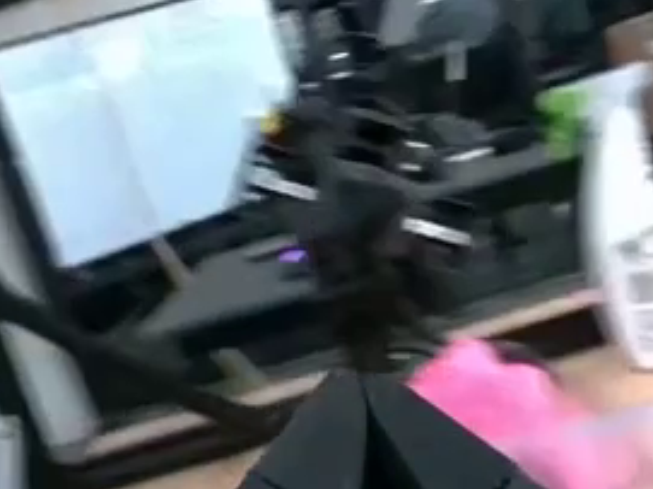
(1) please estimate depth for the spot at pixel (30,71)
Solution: 2.94 meters
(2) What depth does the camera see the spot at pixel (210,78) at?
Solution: 3.13 meters
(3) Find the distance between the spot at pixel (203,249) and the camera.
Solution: 3.15 meters
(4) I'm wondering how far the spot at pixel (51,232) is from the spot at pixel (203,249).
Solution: 0.60 meters
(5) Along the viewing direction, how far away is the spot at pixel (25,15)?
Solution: 3.56 meters
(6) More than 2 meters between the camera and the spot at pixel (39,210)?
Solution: yes
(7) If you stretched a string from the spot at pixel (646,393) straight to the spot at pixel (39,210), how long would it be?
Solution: 2.76 meters
